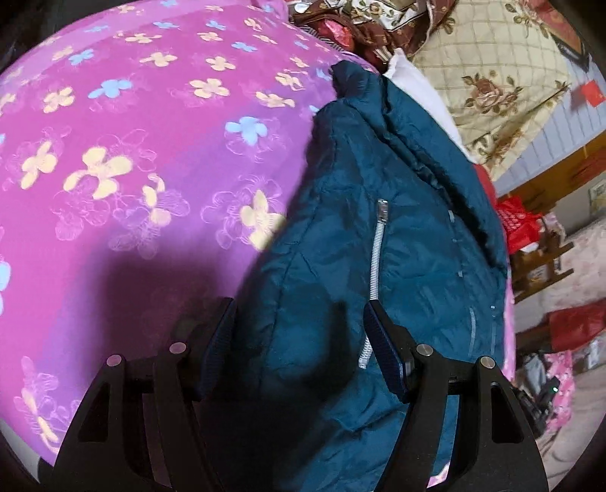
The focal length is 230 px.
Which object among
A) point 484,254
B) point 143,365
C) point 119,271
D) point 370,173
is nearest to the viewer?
point 143,365

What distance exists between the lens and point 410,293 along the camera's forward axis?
0.575 ft

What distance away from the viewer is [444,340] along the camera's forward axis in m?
0.172

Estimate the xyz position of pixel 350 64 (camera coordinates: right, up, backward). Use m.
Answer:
(0.087, 0.321, -0.308)

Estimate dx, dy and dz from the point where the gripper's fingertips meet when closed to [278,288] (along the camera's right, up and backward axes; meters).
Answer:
(-0.010, 0.015, 0.018)

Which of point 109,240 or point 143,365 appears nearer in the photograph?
point 143,365

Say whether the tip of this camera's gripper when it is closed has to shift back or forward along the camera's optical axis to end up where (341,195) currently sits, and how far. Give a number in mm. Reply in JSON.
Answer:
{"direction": "forward", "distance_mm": 26}

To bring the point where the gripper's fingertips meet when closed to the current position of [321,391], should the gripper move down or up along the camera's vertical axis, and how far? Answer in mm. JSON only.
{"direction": "down", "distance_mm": 40}

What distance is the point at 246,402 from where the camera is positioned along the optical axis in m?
0.091

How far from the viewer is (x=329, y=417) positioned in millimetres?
100

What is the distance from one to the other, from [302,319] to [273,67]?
0.321 metres

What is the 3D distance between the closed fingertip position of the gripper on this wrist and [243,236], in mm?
56

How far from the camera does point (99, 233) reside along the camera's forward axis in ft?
0.307

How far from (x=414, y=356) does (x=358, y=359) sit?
0.066m

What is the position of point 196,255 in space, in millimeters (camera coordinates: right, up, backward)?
(-59, -4, -123)

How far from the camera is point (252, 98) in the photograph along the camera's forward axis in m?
0.200

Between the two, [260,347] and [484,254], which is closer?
[260,347]

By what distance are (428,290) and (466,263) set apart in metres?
0.174

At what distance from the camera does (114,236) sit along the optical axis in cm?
9.9

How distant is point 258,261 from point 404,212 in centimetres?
15.5

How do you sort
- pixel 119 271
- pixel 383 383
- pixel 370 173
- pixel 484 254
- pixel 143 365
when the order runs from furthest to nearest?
pixel 484 254 > pixel 370 173 > pixel 383 383 > pixel 119 271 > pixel 143 365

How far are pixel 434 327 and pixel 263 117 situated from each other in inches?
9.75

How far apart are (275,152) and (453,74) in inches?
41.22

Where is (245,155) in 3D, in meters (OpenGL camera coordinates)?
(-0.042, 0.071, -0.167)

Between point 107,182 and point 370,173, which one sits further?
point 370,173

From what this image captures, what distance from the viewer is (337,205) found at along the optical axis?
0.151 m

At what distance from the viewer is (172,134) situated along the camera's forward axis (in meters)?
0.139
